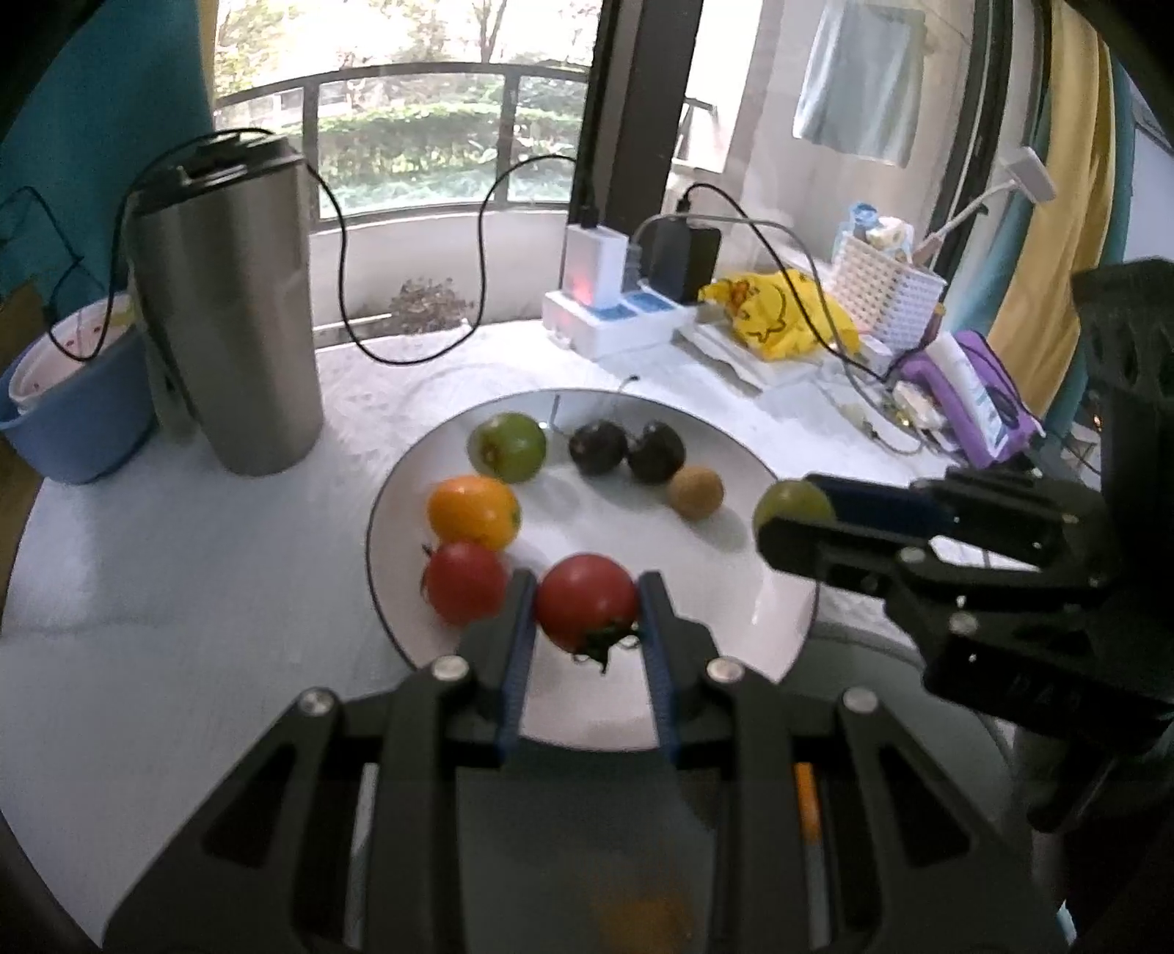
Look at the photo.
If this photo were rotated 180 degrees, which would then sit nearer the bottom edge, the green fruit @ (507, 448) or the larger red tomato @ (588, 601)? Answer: the green fruit
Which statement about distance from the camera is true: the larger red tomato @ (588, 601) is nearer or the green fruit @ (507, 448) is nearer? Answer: the larger red tomato is nearer
